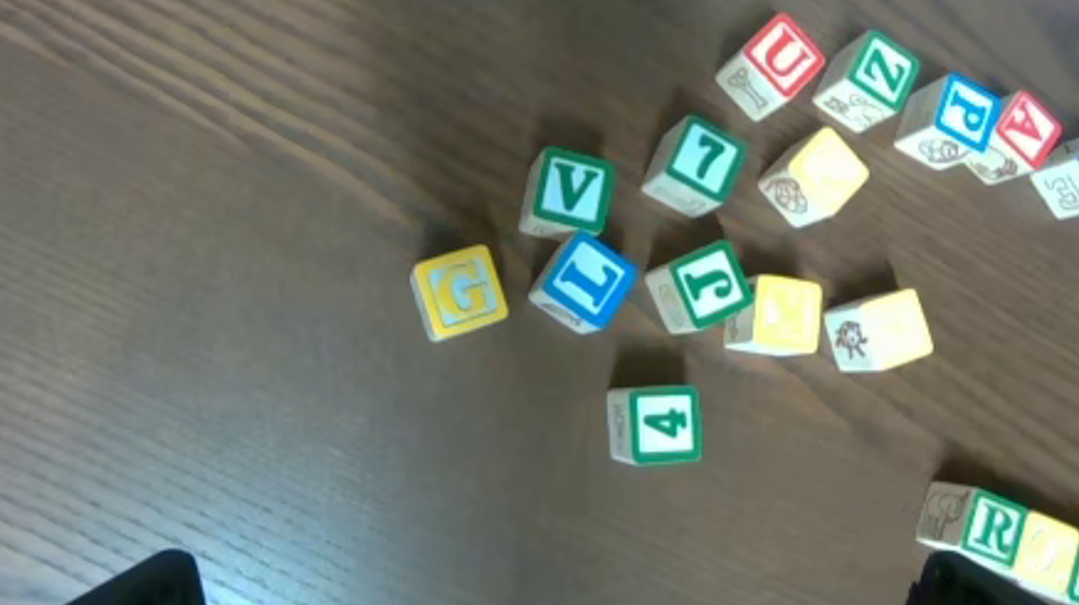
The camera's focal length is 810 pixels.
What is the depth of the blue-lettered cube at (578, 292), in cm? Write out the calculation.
Actual size ≈ 3.5 cm
Opposite edges: (561, 319), (608, 247)
Apparent size = √((608 - 561)² + (319 - 247)²) = 86 px
Distance from the camera = focal length · actual size / apparent size = 810 · 3.5 / 86 = 33.0 cm
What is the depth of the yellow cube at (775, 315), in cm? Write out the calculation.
Actual size ≈ 3.4 cm
Opposite edges: (738, 313), (817, 319)
Apparent size = √((817 - 738)² + (319 - 313)²) = 79 px
Distance from the camera = focal length · actual size / apparent size = 810 · 3.4 / 79 = 34.9 cm
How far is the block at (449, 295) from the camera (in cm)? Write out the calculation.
Actual size ≈ 3.2 cm
Opposite edges: (418, 306), (497, 279)
Apparent size = √((497 - 418)² + (306 - 279)²) = 83 px
Distance from the camera = focal length · actual size / apparent size = 810 · 3.2 / 83 = 31.2 cm
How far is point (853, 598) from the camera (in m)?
0.370
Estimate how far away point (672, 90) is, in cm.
37.3
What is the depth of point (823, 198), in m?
0.351
